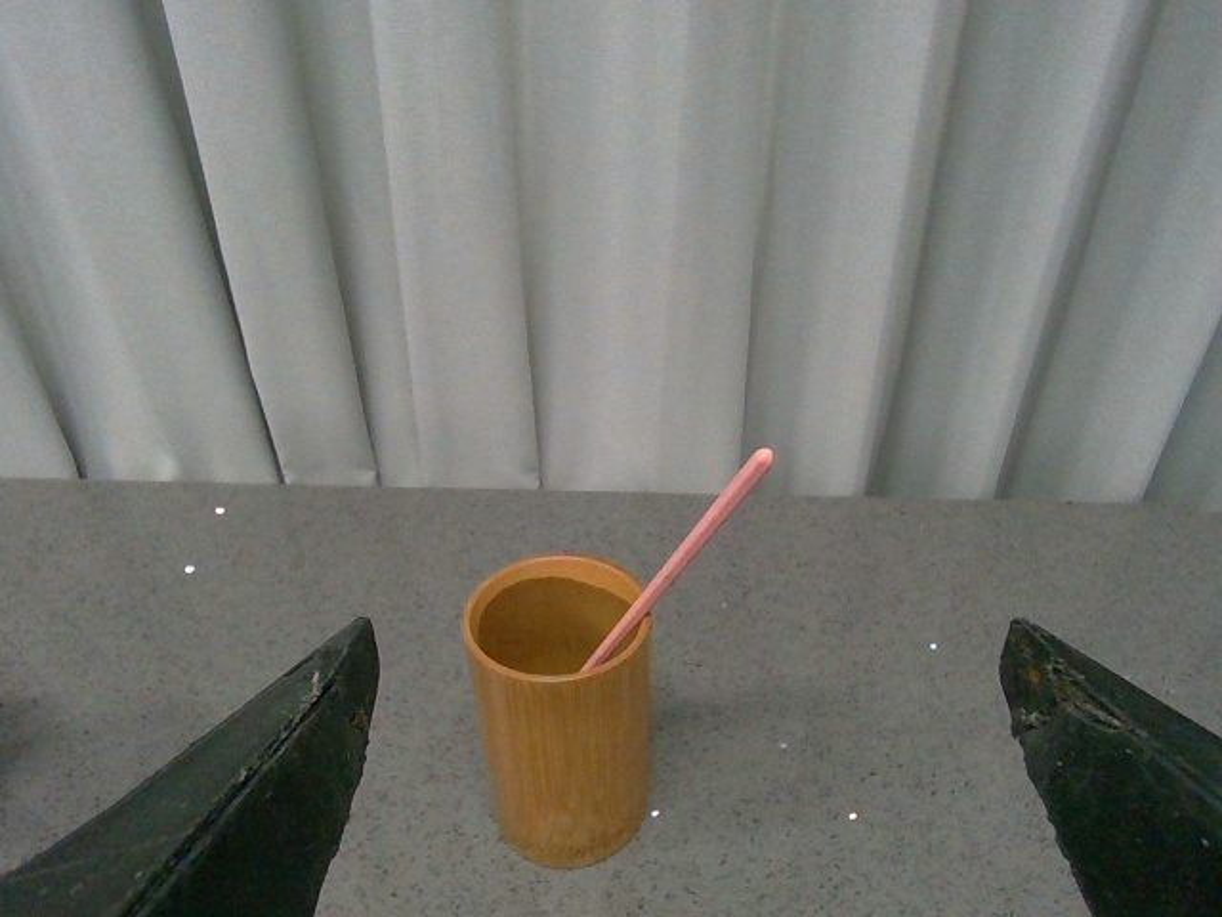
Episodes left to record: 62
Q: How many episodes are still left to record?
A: 62 episodes
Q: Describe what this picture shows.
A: A pink stick leans in a brown wooden cup on a speckled grey surface, with a grey curtain behind it and dark gripper fingers on both sides.
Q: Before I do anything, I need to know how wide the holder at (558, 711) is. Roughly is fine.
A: 74 millimeters
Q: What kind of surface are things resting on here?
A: A speckled grey surface
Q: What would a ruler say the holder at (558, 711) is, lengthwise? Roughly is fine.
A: 145 millimeters
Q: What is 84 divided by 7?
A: It is 12
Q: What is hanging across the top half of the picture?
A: It is a pale grey curtain with vertical folds.
